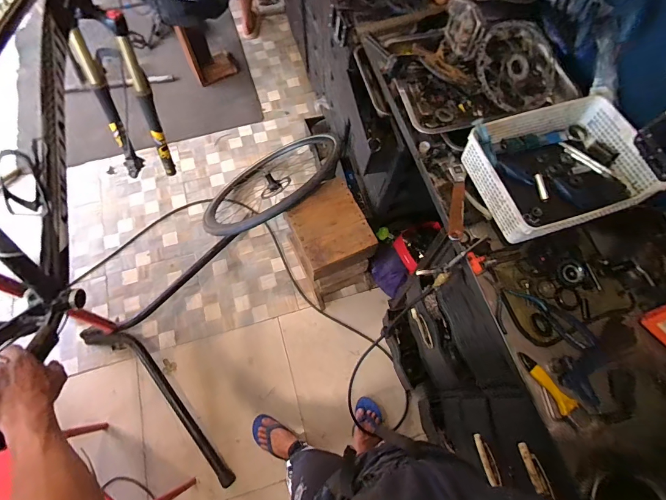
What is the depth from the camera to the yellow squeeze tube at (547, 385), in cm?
63.9
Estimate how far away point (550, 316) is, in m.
0.688
